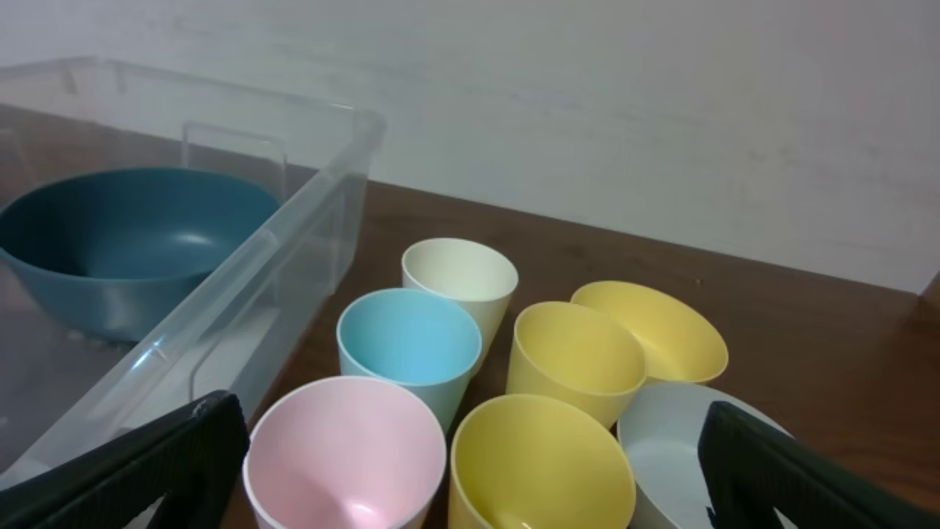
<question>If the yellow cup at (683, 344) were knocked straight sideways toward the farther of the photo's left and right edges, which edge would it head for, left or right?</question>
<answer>Left.</answer>
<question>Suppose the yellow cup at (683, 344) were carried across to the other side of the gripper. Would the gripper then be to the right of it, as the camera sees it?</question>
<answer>Yes.</answer>
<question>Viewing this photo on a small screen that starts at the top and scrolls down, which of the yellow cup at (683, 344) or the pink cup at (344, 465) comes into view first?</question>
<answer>The yellow cup.</answer>
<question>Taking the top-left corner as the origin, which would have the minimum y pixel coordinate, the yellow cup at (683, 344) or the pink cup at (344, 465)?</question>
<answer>The yellow cup.</answer>
